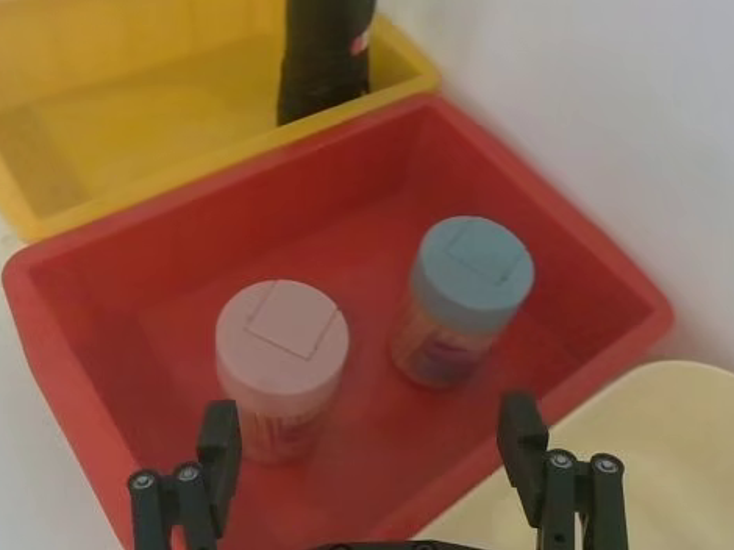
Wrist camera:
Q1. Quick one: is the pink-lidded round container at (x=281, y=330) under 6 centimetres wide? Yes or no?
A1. yes

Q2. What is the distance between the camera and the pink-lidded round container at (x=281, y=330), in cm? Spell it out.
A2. twenty-three centimetres

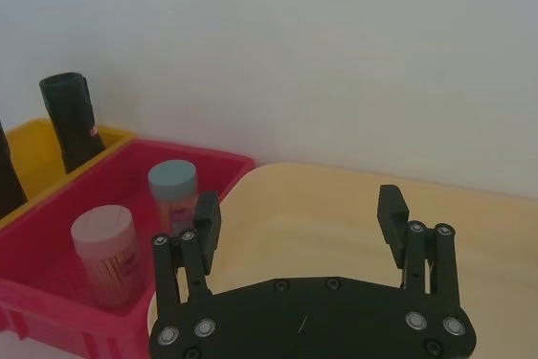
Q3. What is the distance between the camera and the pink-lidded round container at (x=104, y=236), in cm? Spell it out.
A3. thirty-one centimetres

